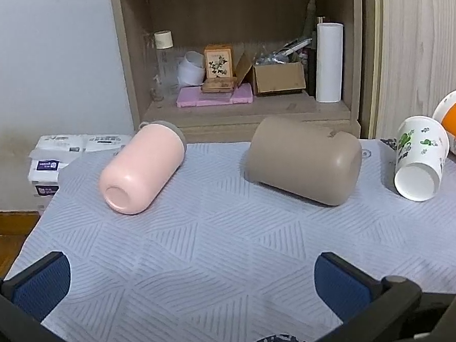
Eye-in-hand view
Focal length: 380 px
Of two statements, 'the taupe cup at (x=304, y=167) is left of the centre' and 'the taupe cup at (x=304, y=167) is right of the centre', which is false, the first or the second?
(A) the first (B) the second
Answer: (A) the first
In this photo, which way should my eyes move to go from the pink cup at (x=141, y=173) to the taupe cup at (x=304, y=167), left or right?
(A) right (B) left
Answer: (A) right
